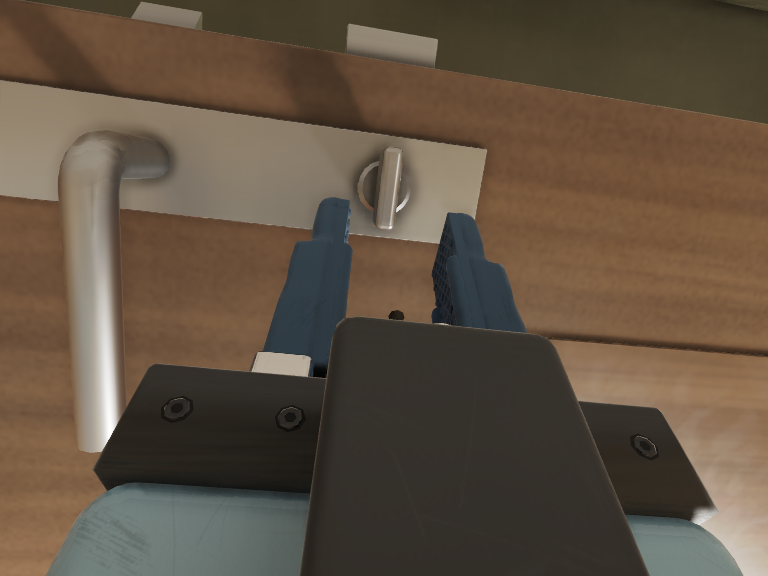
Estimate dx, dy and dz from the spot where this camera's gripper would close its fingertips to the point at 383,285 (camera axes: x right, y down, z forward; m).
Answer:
(-0.004, 0.018, 0.067)

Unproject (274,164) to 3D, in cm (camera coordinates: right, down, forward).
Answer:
(-5.3, -5.9, 20.0)

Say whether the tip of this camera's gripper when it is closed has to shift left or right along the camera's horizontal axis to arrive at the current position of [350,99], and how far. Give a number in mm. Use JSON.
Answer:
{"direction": "left", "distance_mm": 20}

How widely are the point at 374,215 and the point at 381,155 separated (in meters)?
0.027

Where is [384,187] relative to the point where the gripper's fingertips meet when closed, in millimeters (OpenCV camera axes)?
(-3, -25, 24)

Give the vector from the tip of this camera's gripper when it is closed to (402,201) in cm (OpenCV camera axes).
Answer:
(0.5, -2.3, 4.6)

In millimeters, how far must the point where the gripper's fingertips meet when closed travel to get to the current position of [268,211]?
80

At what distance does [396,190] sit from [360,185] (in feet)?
0.083

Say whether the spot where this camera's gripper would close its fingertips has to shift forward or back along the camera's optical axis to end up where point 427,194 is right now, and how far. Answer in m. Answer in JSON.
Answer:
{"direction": "forward", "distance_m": 0.054}

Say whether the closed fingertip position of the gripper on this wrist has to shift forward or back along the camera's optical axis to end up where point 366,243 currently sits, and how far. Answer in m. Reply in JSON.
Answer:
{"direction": "forward", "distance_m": 0.060}

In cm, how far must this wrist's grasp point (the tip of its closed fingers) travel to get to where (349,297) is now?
7.4

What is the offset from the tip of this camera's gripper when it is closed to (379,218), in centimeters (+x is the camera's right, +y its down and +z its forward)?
(-0.6, -1.2, 2.7)

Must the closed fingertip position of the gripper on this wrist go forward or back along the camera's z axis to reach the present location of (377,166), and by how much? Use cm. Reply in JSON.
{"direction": "forward", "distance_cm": 4.0}

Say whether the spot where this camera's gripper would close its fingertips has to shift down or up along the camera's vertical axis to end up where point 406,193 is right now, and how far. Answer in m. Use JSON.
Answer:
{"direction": "up", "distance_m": 0.027}

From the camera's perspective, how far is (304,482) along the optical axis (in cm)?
6.0

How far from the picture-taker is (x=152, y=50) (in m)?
0.184

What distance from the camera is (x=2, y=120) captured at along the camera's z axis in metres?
0.184

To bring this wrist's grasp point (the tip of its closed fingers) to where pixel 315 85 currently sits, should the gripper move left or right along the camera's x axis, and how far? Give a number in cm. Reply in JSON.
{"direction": "left", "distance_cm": 3.6}

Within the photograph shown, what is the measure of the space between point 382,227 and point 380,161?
3.0cm

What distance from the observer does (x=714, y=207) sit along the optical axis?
231mm
